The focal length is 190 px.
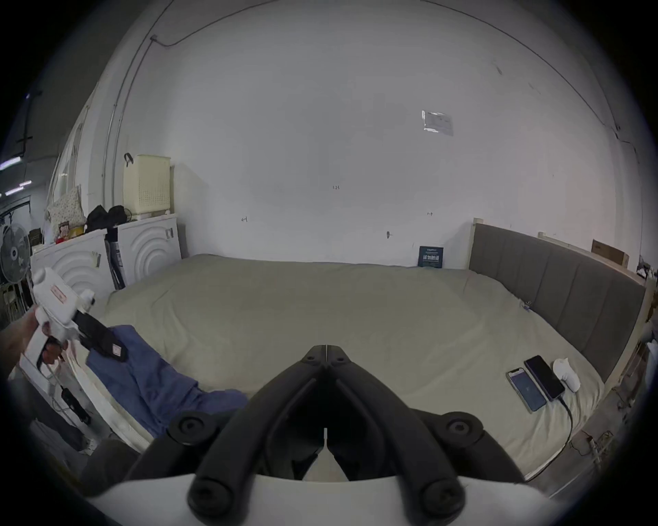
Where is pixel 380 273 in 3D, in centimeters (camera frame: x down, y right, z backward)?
(5.6, 27.8, -102.1)

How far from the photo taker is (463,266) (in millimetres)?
1157

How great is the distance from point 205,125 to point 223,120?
18.5 cm

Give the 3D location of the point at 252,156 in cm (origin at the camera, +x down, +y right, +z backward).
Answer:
(-73.1, -52.8, -113.9)

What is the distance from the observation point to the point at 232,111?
1.041m

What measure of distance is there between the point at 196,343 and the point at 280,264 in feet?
2.507

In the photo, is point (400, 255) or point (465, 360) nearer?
point (465, 360)

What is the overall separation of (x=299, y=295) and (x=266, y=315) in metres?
0.180

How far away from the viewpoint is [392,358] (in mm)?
423

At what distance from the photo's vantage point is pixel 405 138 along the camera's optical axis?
99.7 centimetres

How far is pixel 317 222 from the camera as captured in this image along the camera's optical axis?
1.215m

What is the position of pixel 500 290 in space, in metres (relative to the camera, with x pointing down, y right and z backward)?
(0.127, 0.790, -0.666)

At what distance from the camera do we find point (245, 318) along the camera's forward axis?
1.874 feet

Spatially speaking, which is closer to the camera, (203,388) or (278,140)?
(203,388)

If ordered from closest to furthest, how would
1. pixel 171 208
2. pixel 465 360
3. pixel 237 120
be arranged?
1. pixel 465 360
2. pixel 237 120
3. pixel 171 208

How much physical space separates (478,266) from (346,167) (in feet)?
3.312

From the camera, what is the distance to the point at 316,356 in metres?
0.094

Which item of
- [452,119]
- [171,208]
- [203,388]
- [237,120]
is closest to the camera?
[203,388]

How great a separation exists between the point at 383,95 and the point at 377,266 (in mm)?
1134

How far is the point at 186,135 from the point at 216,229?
0.917m

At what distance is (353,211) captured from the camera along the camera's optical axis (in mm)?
1171

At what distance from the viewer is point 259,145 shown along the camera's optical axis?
1.112 meters

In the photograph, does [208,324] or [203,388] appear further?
[208,324]
